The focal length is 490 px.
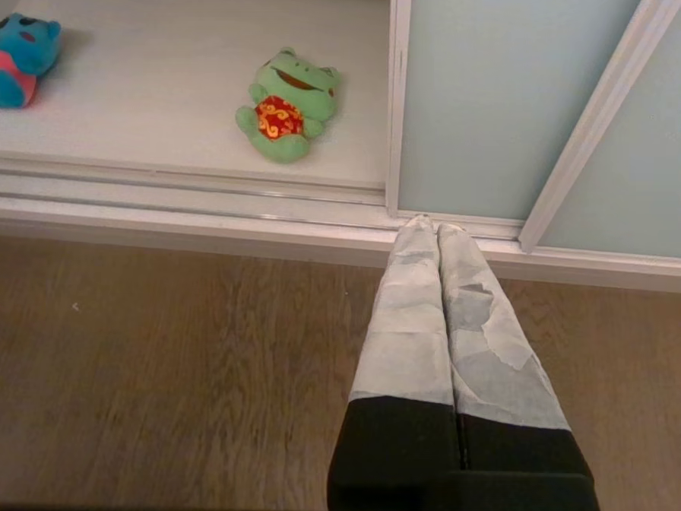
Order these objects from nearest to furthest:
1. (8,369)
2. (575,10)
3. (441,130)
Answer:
(575,10) → (441,130) → (8,369)

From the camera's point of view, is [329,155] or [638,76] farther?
[329,155]

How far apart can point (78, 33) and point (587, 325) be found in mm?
990

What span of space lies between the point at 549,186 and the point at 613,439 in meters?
0.364

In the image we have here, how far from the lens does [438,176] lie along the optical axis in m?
0.628

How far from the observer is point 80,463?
66.4 cm

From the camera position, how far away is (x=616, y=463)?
2.037 ft

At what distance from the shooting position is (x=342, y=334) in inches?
28.35

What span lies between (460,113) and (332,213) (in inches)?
10.41

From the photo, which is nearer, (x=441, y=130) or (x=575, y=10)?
(x=575, y=10)

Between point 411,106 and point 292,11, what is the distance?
1.688 feet

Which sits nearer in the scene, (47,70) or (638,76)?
(638,76)

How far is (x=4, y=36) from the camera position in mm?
799

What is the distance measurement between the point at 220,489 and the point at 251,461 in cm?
4.8

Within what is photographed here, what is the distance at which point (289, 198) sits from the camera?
0.746 metres

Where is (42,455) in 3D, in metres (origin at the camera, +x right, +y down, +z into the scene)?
(-0.386, 0.262, 0.673)

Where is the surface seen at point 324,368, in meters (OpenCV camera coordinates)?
(-0.022, 0.160, 0.700)

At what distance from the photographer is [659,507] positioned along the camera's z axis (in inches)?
23.37

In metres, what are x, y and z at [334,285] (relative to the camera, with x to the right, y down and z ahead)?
(-0.007, 0.046, 0.755)

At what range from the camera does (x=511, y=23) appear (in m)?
0.423

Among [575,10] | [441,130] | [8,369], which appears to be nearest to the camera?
[575,10]

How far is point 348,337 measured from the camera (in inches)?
28.28

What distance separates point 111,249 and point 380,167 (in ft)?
1.447
